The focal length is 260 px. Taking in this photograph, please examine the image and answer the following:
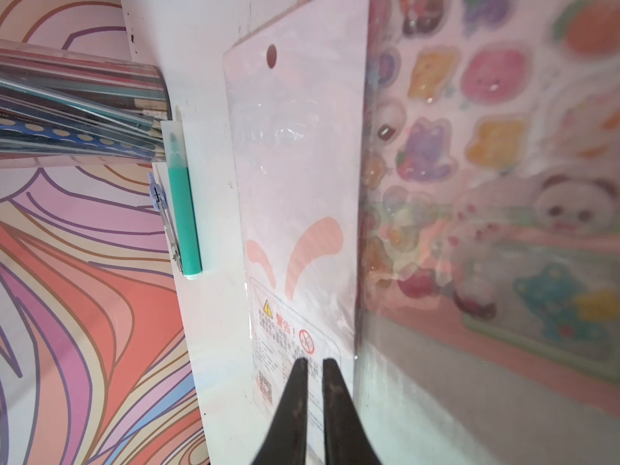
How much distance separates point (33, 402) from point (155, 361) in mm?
125

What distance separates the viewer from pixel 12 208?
0.939 feet

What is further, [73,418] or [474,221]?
[73,418]

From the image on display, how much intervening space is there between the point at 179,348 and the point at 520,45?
1.577ft

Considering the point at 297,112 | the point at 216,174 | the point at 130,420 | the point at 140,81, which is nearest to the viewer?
the point at 297,112

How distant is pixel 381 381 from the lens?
0.342 feet

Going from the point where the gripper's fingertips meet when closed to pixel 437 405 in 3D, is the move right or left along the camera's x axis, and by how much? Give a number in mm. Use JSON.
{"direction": "right", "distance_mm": 42}

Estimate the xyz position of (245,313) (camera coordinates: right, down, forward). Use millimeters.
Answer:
(-48, 56, 194)

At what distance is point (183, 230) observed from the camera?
0.237 meters

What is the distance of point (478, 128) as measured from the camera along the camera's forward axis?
6.2 cm

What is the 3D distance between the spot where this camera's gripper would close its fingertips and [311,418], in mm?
71

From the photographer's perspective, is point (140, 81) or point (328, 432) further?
point (140, 81)

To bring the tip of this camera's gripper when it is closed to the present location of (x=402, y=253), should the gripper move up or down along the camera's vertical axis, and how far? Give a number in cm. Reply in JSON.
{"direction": "up", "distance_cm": 4.3}

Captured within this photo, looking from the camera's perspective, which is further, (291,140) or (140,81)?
(140,81)

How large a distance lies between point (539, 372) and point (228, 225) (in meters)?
0.173

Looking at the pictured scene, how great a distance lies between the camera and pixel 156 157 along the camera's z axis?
0.254 m

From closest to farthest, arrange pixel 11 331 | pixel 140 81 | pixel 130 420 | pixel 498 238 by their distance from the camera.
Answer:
pixel 498 238 → pixel 140 81 → pixel 11 331 → pixel 130 420

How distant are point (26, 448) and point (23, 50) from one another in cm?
40.6

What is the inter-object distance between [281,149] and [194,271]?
174mm

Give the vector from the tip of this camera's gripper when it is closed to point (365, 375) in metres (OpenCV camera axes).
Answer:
(0.023, 0.007, 0.015)

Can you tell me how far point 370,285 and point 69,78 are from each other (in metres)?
0.254

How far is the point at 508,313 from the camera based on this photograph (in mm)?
66

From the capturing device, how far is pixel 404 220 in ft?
0.268

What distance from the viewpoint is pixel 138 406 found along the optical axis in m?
0.382

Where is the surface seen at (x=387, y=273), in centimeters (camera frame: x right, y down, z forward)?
(2.7, 1.3, 9.1)

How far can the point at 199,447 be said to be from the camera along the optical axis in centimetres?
44.7

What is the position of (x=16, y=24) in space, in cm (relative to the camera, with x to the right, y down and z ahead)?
(-31.2, -20.7, 27.4)
